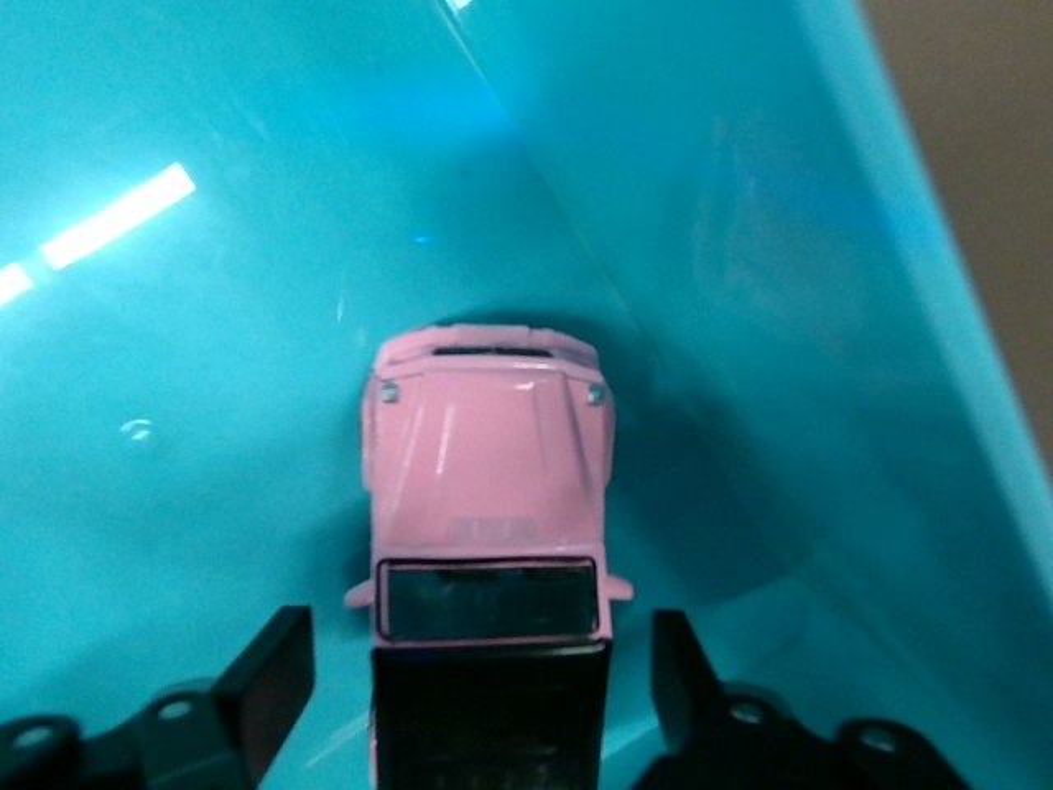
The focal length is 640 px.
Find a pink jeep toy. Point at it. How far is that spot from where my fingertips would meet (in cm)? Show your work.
Where the fingertips would meet: pixel (488, 629), depth ≈ 16.4 cm
Pink jeep toy: pixel (489, 478), depth ≈ 13.1 cm
Forward = object depth - fingertip depth = 13.1 - 16.4 = -3.3 cm
Right of the fingertips ≈ 0.2 cm
Down from the fingertips ≈ -4.3 cm
Distance = √(forward² + right² + down²) = √((-3.3)² + 0.2² + (-4.3)²) = 5.4 cm
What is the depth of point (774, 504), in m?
0.155
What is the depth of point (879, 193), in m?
0.070
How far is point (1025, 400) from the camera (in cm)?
17.4
